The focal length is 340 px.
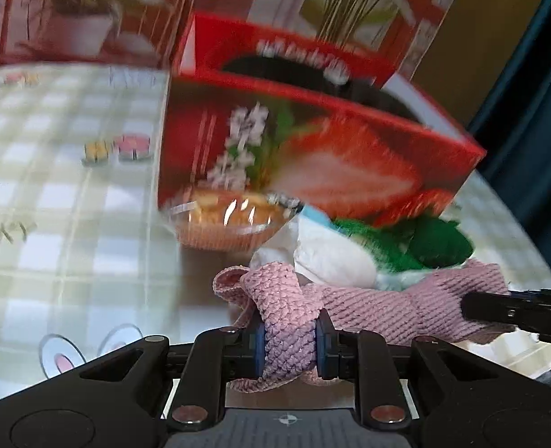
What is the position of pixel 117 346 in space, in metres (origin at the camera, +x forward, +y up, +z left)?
(0.183, -0.074, 0.098)

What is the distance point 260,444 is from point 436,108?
0.409 meters

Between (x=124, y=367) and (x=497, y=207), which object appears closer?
(x=124, y=367)

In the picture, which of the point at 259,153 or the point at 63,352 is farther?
the point at 259,153

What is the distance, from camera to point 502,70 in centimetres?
66.2

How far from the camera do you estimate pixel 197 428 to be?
55mm

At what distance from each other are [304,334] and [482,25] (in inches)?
32.59

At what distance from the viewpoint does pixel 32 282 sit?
18.8cm

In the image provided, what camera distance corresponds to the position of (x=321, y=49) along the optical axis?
40.5cm

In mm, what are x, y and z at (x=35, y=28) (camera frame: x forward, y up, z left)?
(454, 385, 476)

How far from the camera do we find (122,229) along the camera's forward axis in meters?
0.248

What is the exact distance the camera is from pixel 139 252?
9.43 inches

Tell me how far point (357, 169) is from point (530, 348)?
28.3cm

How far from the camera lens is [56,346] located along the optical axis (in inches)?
6.57

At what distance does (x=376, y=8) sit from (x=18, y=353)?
730mm

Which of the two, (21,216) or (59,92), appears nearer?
(21,216)

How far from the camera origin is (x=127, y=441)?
0.157ft
